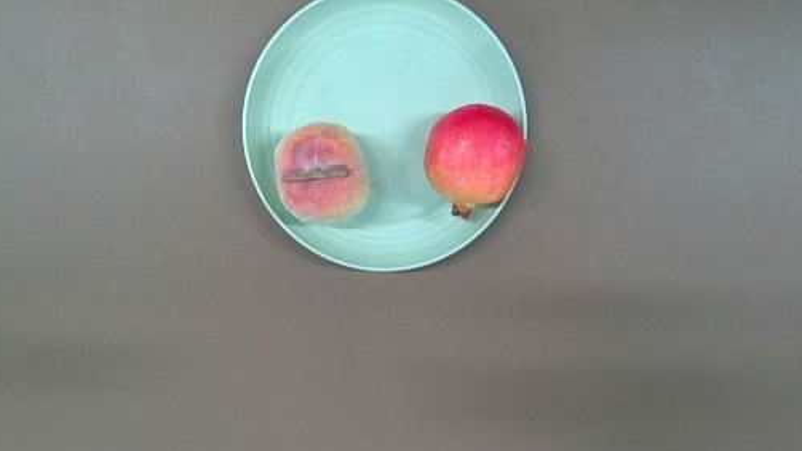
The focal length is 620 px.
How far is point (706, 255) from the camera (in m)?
0.524
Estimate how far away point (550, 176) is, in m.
0.516
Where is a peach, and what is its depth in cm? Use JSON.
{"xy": [323, 175], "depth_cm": 44.0}
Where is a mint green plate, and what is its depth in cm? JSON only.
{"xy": [369, 58], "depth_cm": 50.0}
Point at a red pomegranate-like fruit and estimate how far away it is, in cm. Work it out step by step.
Location: (476, 157)
Endpoints: (438, 189), (513, 119)
Apparent size = sqrt((513 - 438)**2 + (189 - 119)**2) = 103 px
Physical size ~ 7.5 cm
Depth = focal length * physical size / apparent size = 620 * 7.5 / 103 = 45.1 cm
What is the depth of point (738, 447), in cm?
54.9
